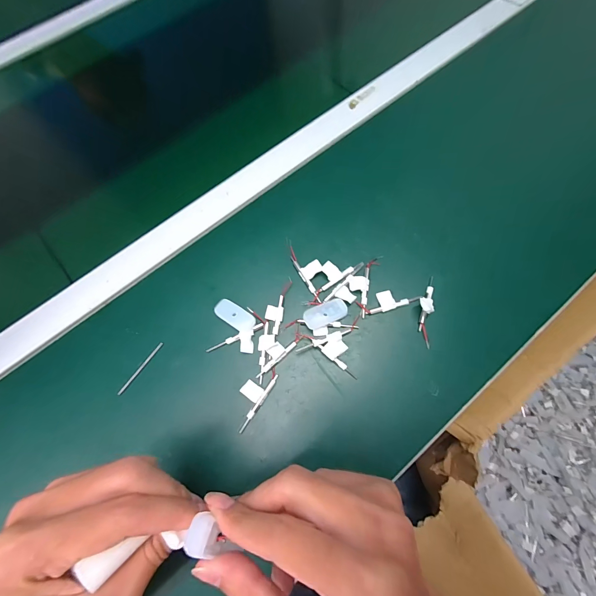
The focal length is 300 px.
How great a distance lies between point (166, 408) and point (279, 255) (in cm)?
18.3

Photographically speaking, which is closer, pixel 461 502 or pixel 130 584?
pixel 130 584

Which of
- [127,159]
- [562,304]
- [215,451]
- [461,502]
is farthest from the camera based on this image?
[127,159]

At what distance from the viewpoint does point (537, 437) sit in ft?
1.99

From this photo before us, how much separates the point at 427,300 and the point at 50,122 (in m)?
1.21

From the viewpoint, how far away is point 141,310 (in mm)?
306

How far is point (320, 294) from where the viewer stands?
0.30m

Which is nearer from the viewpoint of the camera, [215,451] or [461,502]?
[215,451]

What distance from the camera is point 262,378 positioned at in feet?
0.91

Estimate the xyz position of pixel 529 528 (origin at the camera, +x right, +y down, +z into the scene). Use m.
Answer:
(0.408, 0.407, 0.537)

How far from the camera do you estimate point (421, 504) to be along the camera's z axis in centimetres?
45.9

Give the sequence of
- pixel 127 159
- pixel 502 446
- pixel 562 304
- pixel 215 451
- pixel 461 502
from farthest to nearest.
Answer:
pixel 127 159 > pixel 502 446 > pixel 461 502 > pixel 562 304 > pixel 215 451

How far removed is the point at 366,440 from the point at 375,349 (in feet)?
0.27

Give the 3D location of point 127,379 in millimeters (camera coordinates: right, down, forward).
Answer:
(-160, 77, 287)

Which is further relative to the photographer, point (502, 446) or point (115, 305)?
point (502, 446)

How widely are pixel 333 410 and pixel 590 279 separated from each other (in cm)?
29.3

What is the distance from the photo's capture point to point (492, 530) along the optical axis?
12.75 inches

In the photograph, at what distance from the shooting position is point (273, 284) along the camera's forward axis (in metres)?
0.31

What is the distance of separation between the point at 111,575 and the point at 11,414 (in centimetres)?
23.1

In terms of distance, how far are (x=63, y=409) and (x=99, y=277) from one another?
132 millimetres

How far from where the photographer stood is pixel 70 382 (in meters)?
0.29

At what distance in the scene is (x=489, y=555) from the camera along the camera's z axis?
0.32 m

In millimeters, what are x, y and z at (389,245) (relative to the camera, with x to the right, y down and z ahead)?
(100, -57, 331)
